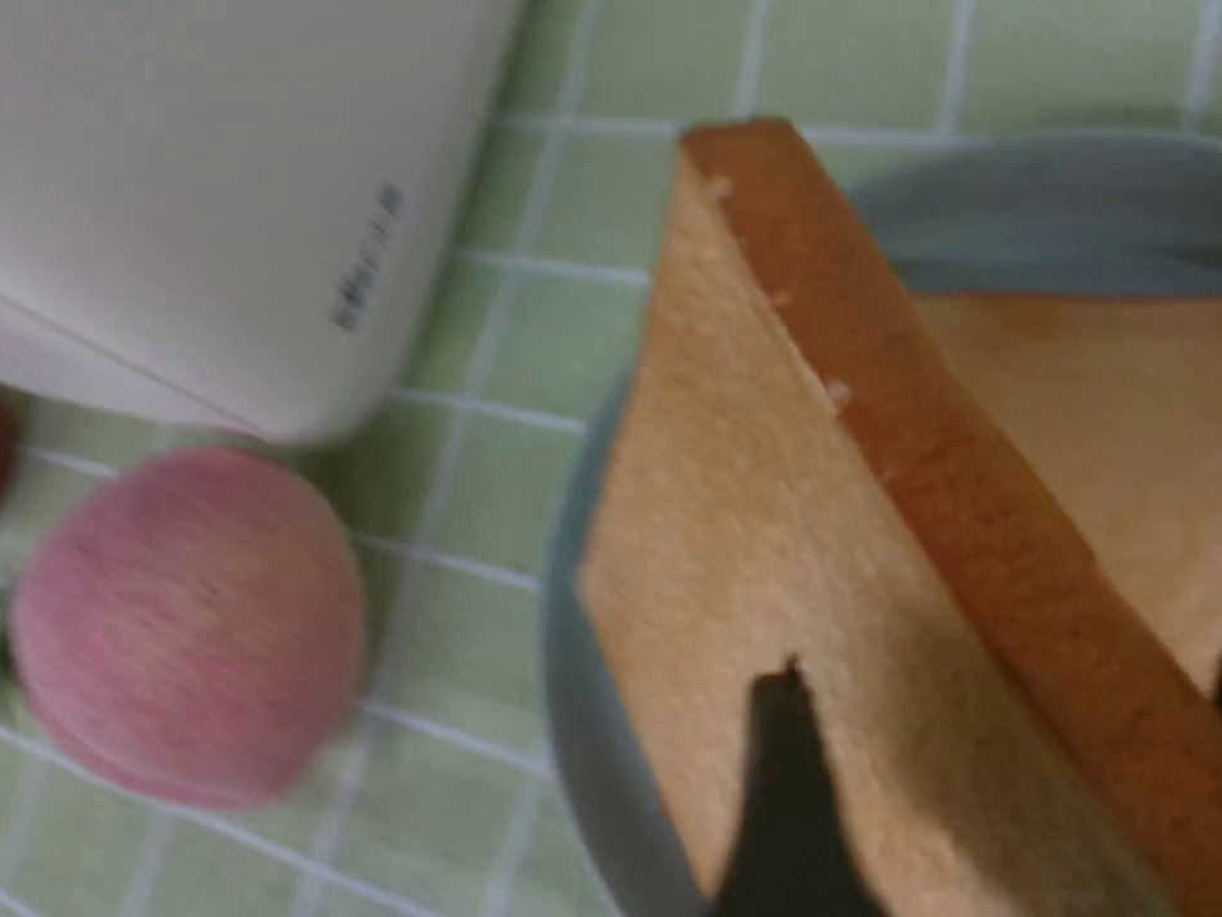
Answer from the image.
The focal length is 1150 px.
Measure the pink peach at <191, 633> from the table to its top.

~74 mm.

